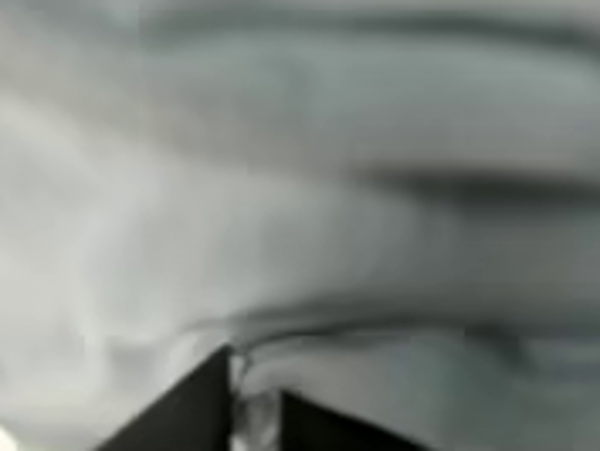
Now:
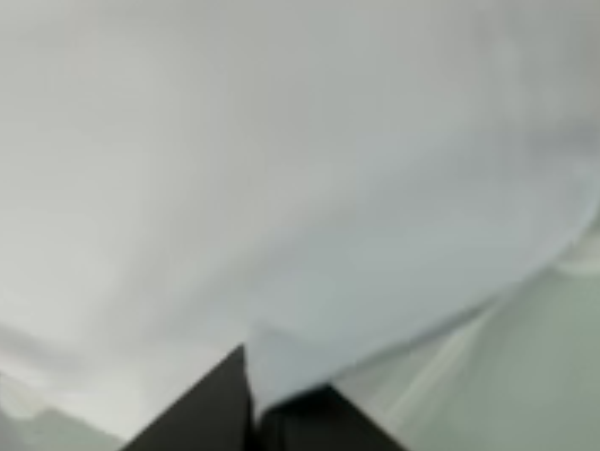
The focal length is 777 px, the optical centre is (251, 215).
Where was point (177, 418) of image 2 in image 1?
on the gripper
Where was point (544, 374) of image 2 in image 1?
out of view
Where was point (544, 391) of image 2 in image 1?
out of view
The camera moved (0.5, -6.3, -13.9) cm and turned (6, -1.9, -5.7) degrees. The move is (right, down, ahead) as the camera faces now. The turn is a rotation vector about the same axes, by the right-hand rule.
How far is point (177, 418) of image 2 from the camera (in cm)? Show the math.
Same point in image 1: it moves with the camera, so can't triangulate
Depth ≈ 14.4 cm
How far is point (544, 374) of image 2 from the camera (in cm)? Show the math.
Same point in image 1: out of view, so can't triangulate
Depth ≈ 20.0 cm
